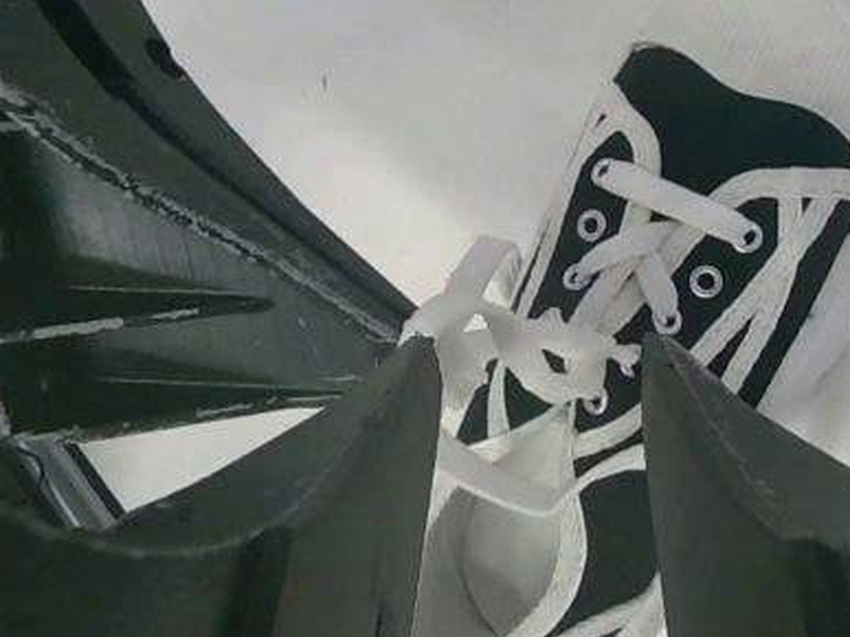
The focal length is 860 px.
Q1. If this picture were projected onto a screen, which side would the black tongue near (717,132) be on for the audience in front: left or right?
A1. Right

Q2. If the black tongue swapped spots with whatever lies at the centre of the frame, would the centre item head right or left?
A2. Right

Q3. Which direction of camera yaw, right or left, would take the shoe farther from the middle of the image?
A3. Left

